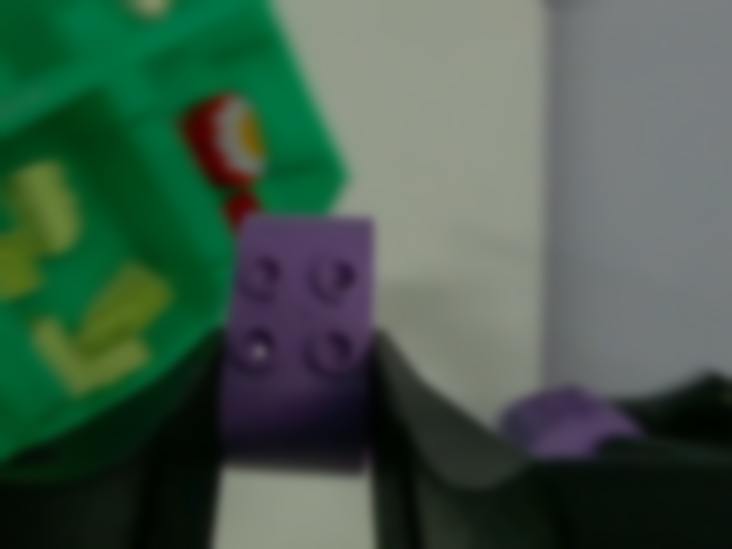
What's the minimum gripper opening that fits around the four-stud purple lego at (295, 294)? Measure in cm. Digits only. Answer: 3
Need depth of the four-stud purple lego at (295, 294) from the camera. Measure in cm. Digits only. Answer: 13
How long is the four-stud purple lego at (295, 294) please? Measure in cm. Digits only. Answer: 6
